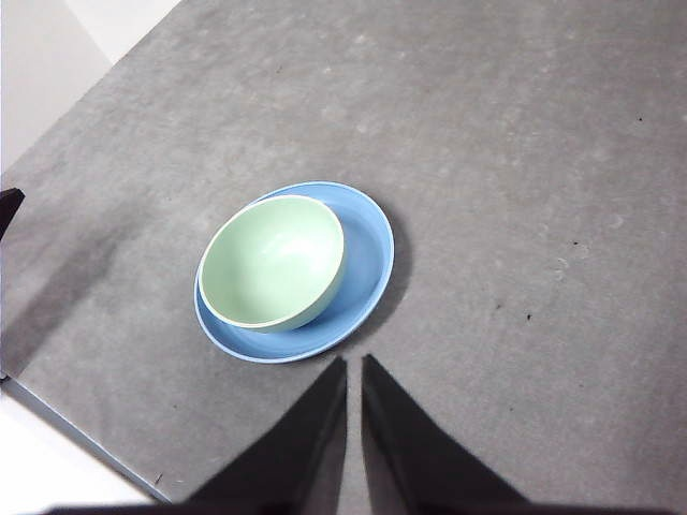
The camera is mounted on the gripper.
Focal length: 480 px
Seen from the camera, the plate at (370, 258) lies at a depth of 46 centimeters.
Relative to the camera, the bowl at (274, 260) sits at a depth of 48 centimeters.
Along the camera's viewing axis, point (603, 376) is 35 centimeters out.
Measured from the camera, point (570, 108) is 51 centimeters away.
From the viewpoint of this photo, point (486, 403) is 36 centimeters away.
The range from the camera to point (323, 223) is 45 centimeters.
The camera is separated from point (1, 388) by 49 centimeters.
